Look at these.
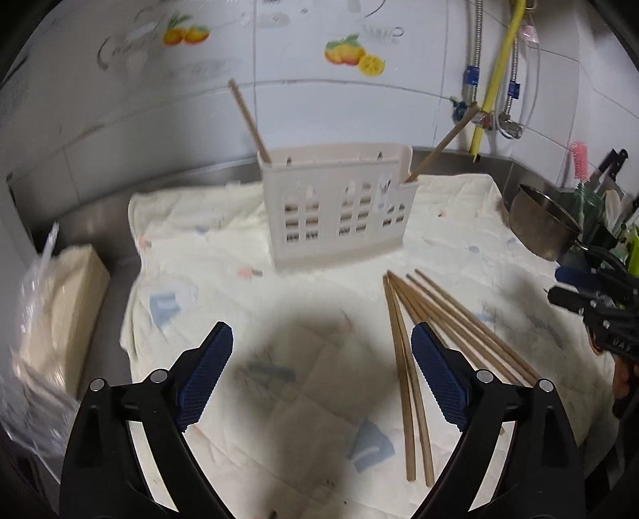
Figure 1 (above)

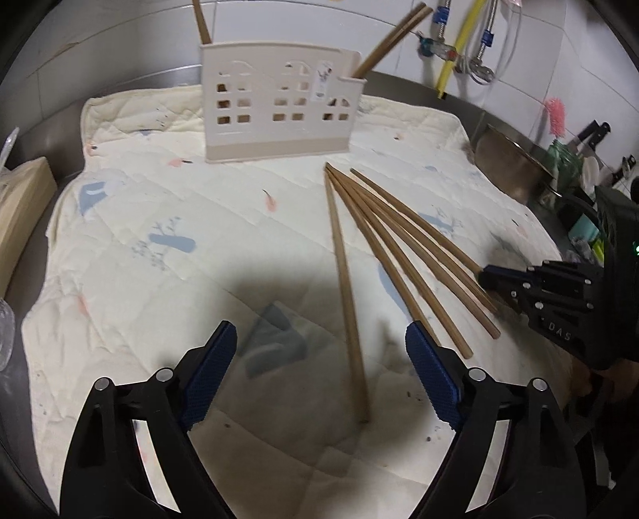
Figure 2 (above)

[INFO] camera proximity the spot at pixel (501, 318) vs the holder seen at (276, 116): The spot at pixel (501, 318).
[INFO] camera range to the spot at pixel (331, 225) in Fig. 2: 0.209 m.
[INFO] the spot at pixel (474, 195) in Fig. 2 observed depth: 0.310 m.
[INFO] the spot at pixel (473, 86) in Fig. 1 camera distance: 0.306 m.
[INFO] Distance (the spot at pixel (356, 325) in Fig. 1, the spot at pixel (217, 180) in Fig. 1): 0.259 m.
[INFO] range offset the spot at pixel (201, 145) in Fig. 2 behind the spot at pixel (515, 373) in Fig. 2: 0.136 m.
